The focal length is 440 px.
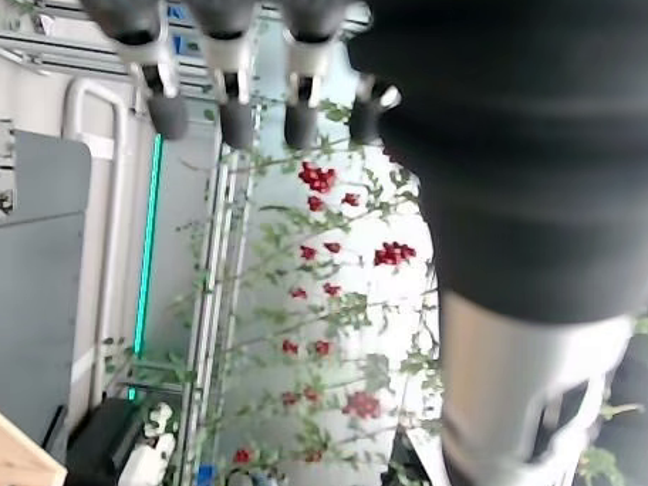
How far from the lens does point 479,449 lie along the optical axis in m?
0.099

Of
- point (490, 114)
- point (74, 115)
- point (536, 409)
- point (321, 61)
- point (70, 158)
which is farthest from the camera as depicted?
point (74, 115)

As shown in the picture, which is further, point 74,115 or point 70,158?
point 74,115

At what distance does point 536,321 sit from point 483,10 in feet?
0.163

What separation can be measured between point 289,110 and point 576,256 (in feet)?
0.434

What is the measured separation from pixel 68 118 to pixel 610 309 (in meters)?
1.591

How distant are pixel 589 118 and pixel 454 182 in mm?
19

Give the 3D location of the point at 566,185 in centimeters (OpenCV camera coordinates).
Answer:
(3.5, -0.8, 6.9)

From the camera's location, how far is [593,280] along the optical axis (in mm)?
76

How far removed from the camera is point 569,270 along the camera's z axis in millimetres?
75

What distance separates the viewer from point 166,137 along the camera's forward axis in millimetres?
175

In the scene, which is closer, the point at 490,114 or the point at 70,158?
the point at 490,114

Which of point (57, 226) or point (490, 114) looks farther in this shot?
point (57, 226)

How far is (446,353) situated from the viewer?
100mm

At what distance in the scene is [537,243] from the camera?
74 mm

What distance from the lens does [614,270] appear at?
0.076 metres

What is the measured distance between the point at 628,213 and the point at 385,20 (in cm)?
4.7

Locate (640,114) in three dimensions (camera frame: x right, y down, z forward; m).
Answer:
(0.042, -0.017, 0.065)

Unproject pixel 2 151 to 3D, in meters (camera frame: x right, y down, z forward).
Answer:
(-0.364, -0.103, 0.490)

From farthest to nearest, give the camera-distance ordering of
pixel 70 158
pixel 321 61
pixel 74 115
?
pixel 74 115, pixel 70 158, pixel 321 61

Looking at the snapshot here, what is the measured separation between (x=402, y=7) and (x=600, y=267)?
5.1 cm

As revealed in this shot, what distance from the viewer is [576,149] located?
0.221 feet

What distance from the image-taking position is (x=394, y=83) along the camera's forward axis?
2.94 inches
